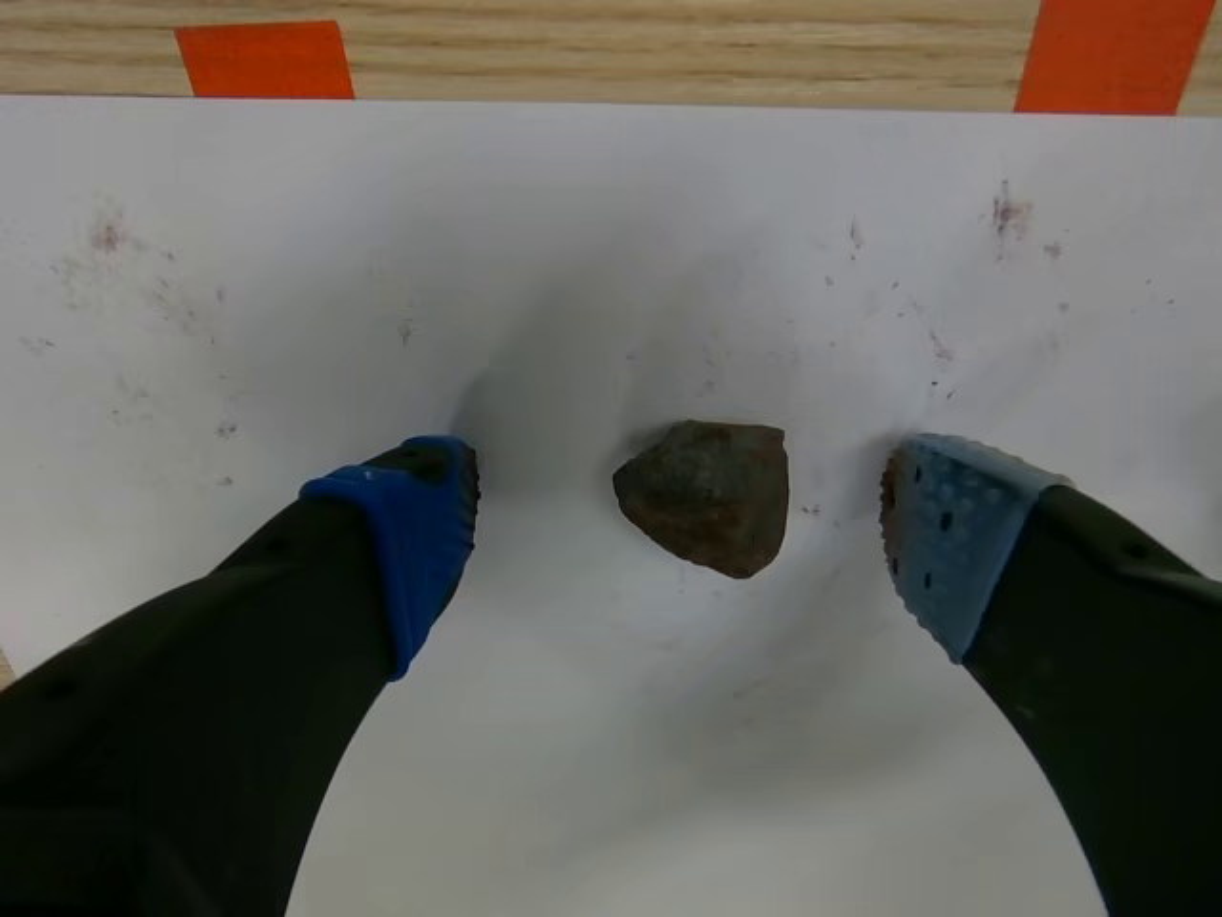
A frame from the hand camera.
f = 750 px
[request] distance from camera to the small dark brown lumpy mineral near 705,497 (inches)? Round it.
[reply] Approx. 4in.
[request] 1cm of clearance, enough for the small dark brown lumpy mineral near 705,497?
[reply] No.
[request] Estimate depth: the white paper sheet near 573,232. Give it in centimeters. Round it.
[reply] Approx. 10cm.
